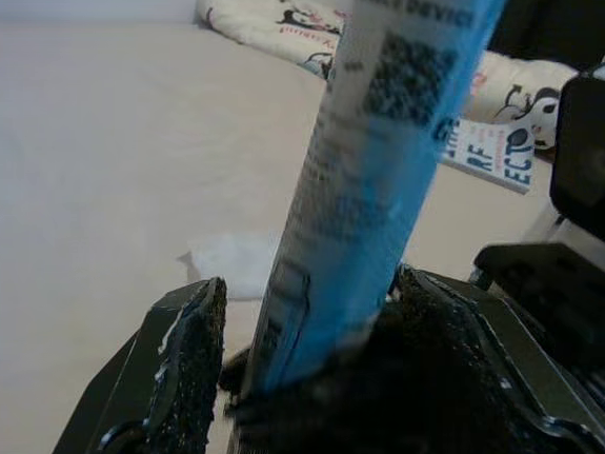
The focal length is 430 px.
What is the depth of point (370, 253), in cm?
7.7
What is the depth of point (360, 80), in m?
0.07
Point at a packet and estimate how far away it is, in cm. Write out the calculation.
Location: (374, 174)
Opposite edges: (303, 164), (419, 212)
Size in pixels = √((419 − 303)² + (212 − 164)²) = 126 px
Physical size ≈ 2.2 cm
Distance = focal length × physical size ÷ size in pixels = 430 × 2.2 ÷ 126 = 7.5 cm
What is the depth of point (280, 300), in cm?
8.8
